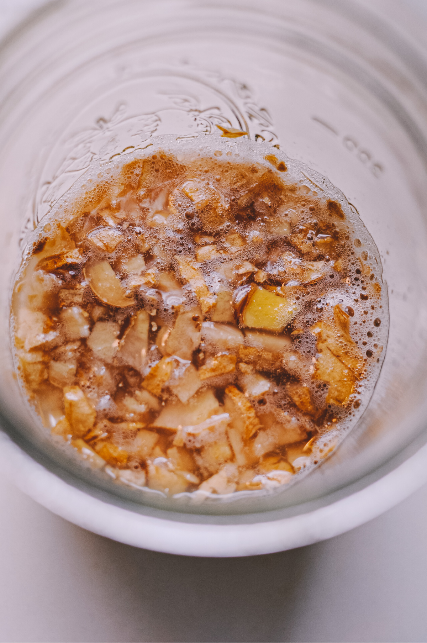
If I drew a straight line from the brown liquid at x=198, y=325 to the yellow ginger chunk at x=337, y=358, how long would it be?
(A) 0.015 meters (B) 0.031 meters (C) 0.065 meters
-> (B) 0.031 meters
From this photo, how wide is the yellow ginger chunk at x=337, y=358?
-> 0.009 meters.
gripper aperture needed for the brown liquid?
(A) 0.374 meters (B) 0.080 meters (C) 0.173 meters
-> (B) 0.080 meters
What distance is the yellow ginger chunk at x=337, y=358 from the camera at?
(A) 0.121 meters (B) 0.065 meters
-> (A) 0.121 meters
What is the distance between the camera and the brown liquid?
(A) 0.122 meters (B) 0.061 meters (C) 0.086 meters (D) 0.043 meters
-> (A) 0.122 meters
What's the span of the yellow ginger chunk at x=337, y=358 along its longest direction?
(A) 0.021 meters (B) 0.042 meters
-> (A) 0.021 meters
